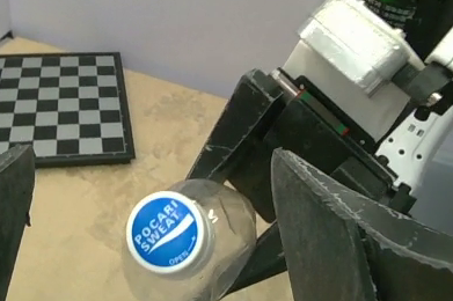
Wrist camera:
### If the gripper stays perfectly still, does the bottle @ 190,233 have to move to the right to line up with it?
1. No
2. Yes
1.

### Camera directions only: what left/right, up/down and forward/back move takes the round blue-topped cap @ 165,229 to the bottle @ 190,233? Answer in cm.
0.9 cm to the right, 0.1 cm down, 0.2 cm back

